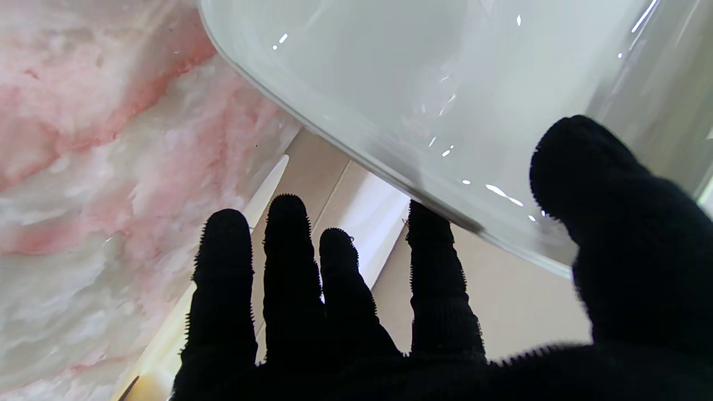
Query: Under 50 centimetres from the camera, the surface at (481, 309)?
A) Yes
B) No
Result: A
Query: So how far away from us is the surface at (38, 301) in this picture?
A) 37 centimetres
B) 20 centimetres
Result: B
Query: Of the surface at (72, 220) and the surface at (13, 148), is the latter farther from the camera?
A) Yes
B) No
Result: B
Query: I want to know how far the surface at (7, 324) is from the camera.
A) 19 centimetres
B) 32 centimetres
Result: A
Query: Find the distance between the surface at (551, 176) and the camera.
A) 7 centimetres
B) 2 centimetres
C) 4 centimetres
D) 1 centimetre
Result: A
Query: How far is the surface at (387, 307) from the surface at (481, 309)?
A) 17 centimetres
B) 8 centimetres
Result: B
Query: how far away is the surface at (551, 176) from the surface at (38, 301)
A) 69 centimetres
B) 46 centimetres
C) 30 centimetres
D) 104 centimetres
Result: C
